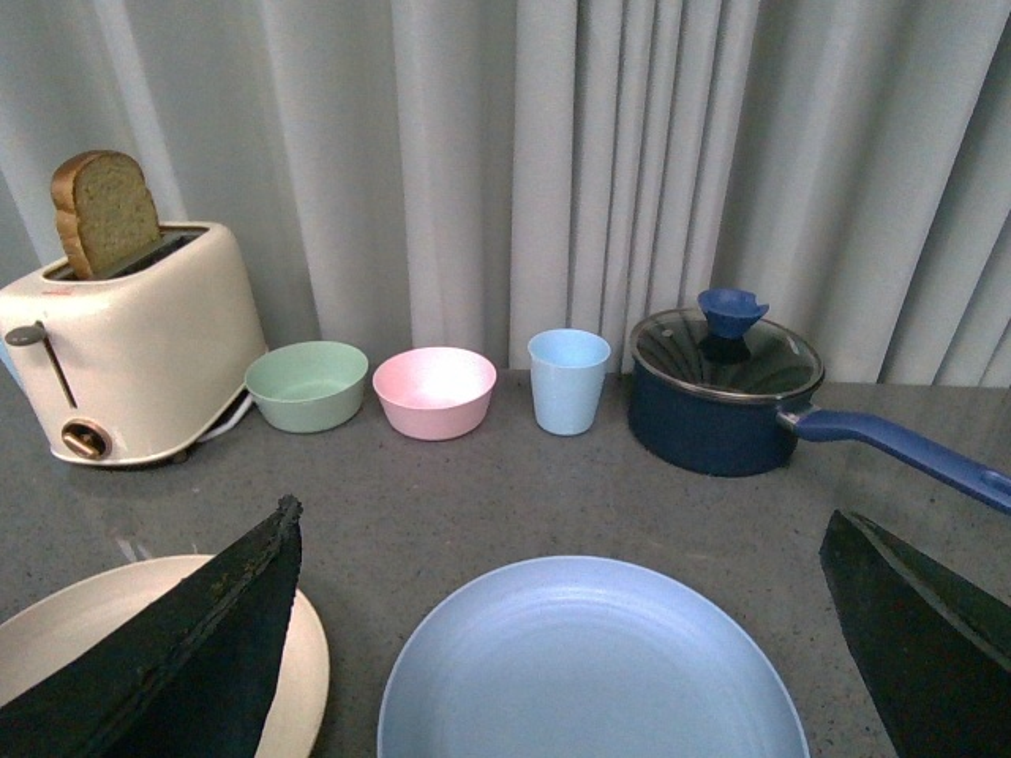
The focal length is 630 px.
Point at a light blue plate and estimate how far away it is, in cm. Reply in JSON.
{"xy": [585, 665], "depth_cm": 37.9}
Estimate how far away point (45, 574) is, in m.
0.45
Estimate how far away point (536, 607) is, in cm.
40.8
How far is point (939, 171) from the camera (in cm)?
54.9
